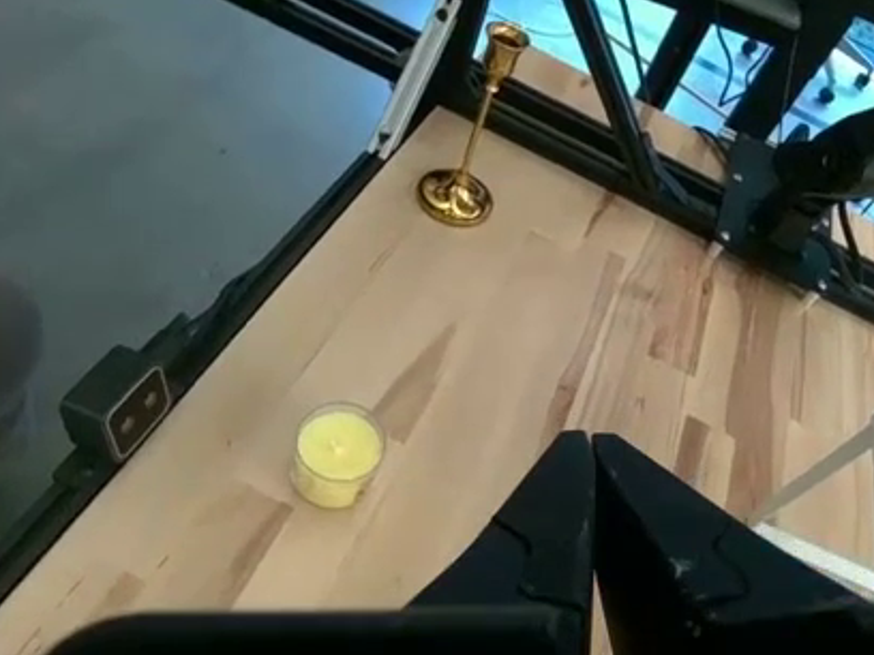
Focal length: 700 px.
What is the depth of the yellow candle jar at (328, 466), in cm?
40.0
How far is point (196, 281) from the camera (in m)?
1.462
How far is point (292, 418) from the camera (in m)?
0.441
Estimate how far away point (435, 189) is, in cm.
60.3
